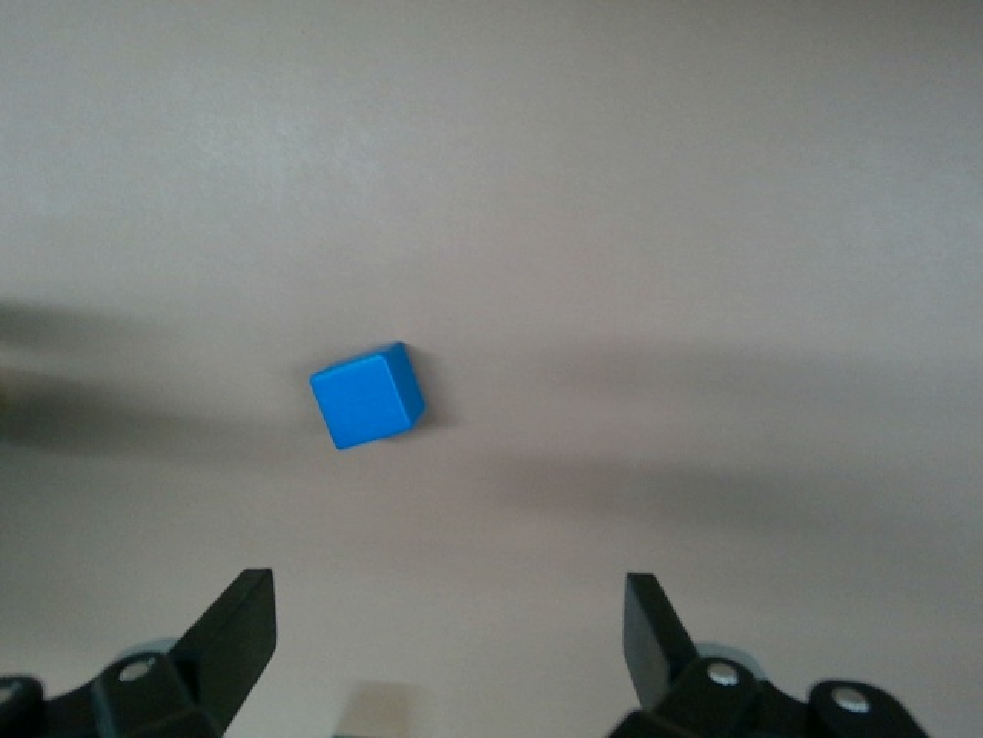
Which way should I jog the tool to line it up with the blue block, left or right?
Left.
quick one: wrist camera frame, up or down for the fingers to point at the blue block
Up.
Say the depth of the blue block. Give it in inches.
Around 13.9 in.
